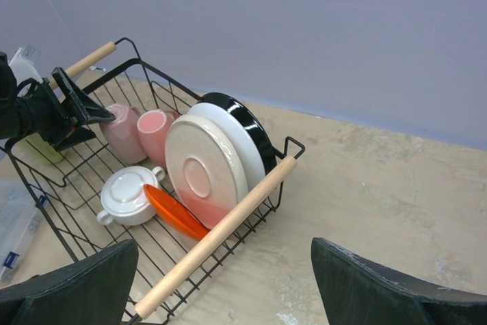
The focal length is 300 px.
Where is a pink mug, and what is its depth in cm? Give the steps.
Position in the image: (156, 121)
Opposite edges: (148, 156), (160, 109)
Span in the image = sqrt((160 - 148)**2 + (156 - 109)**2) = 49 px
True span ~ 9.3 cm
Distance = focal length * true span / span in the image = 300 * 9.3 / 49 = 56.9 cm
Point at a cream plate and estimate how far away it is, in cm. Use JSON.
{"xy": [202, 159], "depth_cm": 46.8}
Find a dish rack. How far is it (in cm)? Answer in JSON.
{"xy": [69, 180], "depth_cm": 65.9}
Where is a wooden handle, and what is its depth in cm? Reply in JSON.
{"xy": [234, 218], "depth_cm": 34.7}
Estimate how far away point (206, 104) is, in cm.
46.8
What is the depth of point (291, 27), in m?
0.547
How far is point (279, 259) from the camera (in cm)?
50.4
